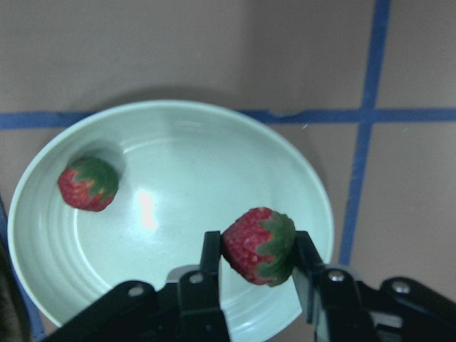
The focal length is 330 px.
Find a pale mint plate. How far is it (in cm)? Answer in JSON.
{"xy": [197, 164], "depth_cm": 21.0}
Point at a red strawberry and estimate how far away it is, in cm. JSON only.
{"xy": [257, 244], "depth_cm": 13.2}
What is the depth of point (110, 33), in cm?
18.1
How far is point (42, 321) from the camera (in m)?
0.254
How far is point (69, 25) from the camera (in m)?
0.177
